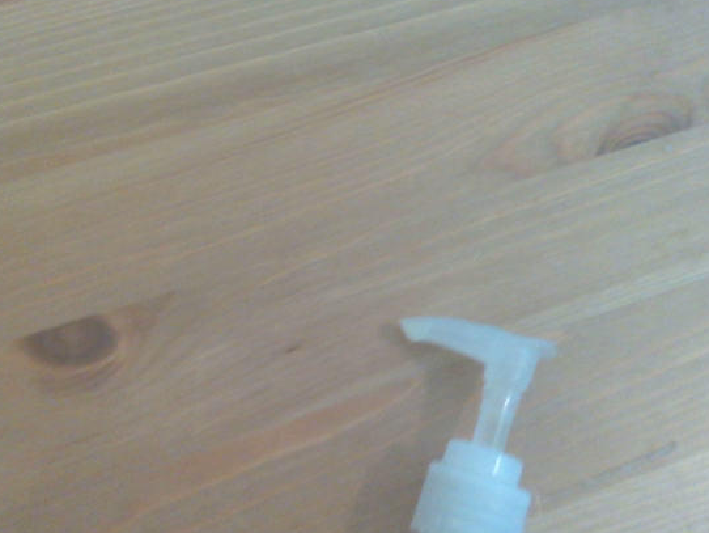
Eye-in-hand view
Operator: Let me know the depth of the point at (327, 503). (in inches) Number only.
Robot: 8.8
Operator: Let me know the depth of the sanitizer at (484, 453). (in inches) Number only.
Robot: 8.4
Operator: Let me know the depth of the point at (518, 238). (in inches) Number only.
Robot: 9.8
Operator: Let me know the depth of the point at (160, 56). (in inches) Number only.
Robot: 10.0
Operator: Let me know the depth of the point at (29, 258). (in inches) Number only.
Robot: 9.2
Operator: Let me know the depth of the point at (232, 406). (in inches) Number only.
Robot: 9.0
